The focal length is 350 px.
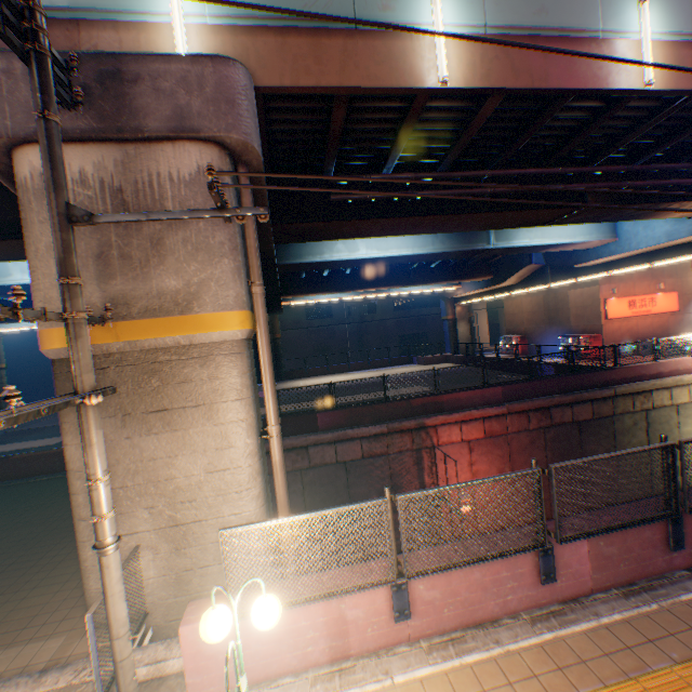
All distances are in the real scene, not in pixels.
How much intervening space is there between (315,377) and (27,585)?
29134 mm

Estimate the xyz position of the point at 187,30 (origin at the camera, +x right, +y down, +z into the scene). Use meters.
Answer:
(-2.90, -5.76, 6.32)

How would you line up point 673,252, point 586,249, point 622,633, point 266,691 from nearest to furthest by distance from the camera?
point 266,691 → point 622,633 → point 673,252 → point 586,249

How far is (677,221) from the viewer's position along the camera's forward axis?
1536cm

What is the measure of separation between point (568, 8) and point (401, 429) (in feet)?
46.6

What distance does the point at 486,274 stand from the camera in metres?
29.1

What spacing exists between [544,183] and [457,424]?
10420mm

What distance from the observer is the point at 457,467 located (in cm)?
1647

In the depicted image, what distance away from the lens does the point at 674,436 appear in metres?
18.5

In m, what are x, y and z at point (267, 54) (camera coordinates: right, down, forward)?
(-1.49, -5.53, 6.57)

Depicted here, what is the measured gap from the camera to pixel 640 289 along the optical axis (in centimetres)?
2759

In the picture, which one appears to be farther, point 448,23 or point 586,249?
point 586,249

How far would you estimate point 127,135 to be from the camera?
544 centimetres

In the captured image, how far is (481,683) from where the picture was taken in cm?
430

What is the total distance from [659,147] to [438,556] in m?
13.7

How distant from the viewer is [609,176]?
1184 cm

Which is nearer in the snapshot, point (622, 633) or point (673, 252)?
point (622, 633)

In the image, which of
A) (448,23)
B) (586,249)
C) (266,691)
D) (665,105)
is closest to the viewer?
(266,691)

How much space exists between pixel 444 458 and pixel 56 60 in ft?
52.3

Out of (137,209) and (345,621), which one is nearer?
(345,621)

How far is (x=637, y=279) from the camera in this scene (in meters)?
27.5

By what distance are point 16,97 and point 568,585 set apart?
11.2 m

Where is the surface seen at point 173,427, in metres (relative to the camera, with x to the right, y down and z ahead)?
(-2.88, 1.36, 5.77)
